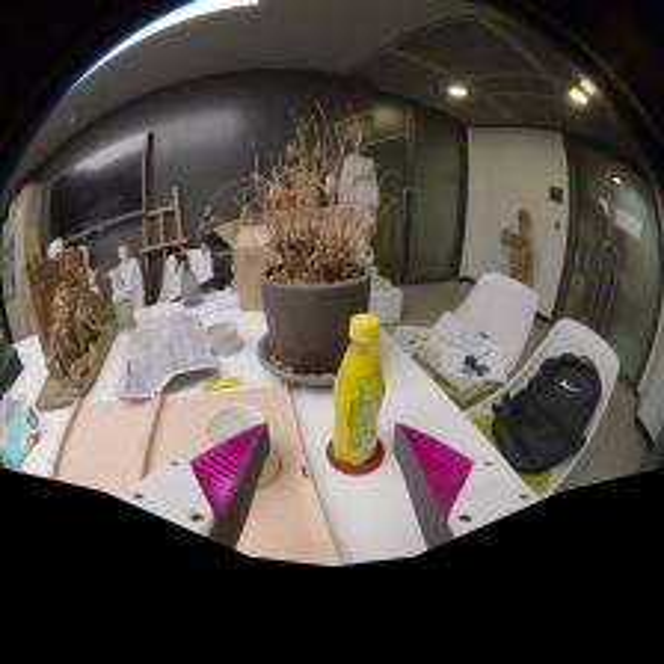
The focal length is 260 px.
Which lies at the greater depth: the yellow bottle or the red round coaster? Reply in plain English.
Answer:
It's the red round coaster.
